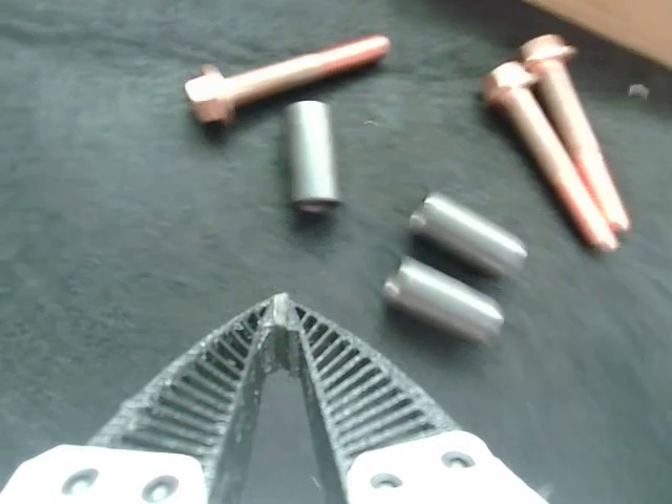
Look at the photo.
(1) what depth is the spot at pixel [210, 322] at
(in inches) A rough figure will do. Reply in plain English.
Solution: It's about 6 inches away.
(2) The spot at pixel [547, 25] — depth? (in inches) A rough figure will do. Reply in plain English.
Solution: I'd say 8 inches.
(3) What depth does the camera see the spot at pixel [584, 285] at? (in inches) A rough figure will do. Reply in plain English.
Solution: Somewhere near 7 inches.
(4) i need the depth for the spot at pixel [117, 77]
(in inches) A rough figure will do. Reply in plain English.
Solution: Roughly 6 inches.
